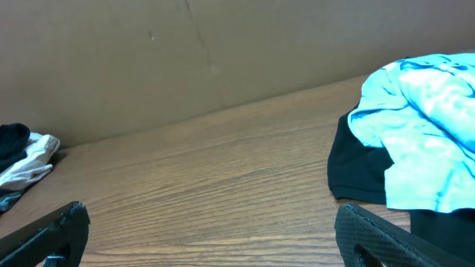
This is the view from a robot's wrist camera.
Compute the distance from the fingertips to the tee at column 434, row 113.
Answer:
Something like 14.7in.
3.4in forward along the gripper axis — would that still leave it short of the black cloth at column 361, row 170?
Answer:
yes
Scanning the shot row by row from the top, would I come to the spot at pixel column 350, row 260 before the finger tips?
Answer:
No.
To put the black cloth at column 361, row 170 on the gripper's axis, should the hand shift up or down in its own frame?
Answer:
You'd move down.
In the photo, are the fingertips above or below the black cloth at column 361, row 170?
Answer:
In the photo, the fingertips are below the black cloth at column 361, row 170.
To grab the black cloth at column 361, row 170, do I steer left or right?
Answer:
right
